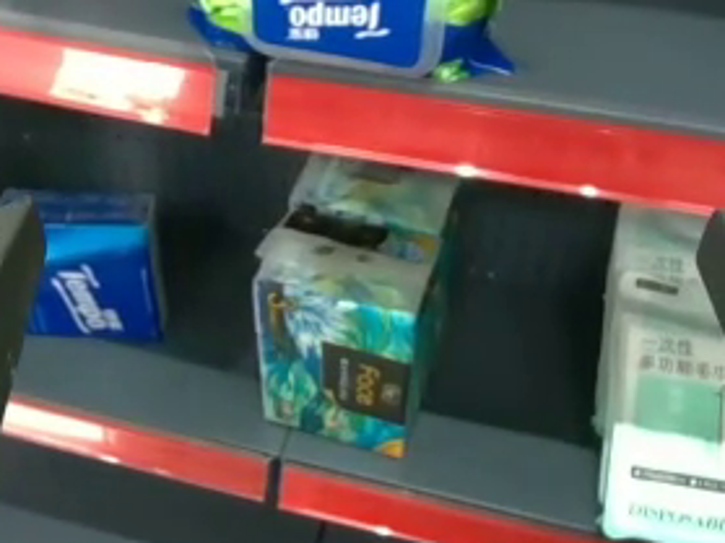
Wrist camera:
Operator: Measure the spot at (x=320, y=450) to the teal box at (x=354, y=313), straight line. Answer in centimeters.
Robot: From the spot at (x=320, y=450) to the teal box at (x=354, y=313) it is 17.3 centimeters.
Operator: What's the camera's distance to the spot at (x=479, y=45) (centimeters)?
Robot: The spot at (x=479, y=45) is at a depth of 48.9 centimeters.
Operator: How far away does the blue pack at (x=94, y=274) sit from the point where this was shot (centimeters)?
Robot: The camera sees the blue pack at (x=94, y=274) at a depth of 78.7 centimeters.
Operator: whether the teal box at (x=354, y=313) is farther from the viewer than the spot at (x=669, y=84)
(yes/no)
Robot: yes
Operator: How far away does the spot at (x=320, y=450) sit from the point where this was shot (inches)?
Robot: The spot at (x=320, y=450) appears at a camera distance of 30.1 inches.
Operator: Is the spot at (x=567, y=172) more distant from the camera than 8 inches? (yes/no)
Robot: yes
